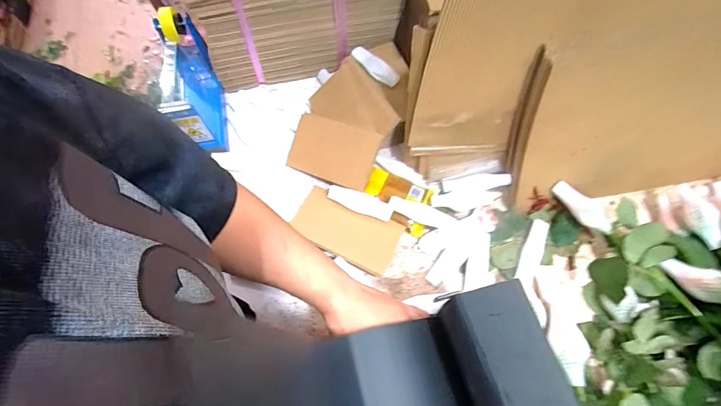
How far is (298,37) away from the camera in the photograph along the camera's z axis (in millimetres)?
559

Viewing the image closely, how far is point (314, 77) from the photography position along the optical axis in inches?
25.07

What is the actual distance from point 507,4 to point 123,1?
2718 mm

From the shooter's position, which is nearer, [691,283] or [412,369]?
[412,369]

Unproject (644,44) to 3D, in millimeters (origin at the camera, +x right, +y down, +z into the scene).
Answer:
(302, -169, 396)

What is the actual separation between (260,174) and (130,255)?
1.362 ft

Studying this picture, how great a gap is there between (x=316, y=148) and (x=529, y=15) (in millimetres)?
313

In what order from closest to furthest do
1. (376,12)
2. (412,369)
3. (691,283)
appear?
1. (412,369)
2. (691,283)
3. (376,12)

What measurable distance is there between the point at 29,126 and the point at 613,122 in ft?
1.796

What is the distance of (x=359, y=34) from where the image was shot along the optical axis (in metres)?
0.576

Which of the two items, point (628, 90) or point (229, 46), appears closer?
point (628, 90)

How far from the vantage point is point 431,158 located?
51.1 cm

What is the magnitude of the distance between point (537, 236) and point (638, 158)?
0.538ft

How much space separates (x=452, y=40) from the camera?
0.376 metres

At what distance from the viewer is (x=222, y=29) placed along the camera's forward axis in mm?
518

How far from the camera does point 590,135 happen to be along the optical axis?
0.465 metres

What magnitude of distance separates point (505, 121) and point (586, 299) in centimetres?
25.0

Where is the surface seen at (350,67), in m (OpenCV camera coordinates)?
(-0.015, -0.201, 0.551)

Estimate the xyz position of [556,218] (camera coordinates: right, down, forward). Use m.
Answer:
(0.271, 0.021, 0.515)

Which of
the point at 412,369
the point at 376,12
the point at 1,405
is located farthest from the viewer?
the point at 376,12

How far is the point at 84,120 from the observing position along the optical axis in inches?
8.46

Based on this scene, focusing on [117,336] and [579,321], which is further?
[579,321]

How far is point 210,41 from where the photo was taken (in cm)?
53.5
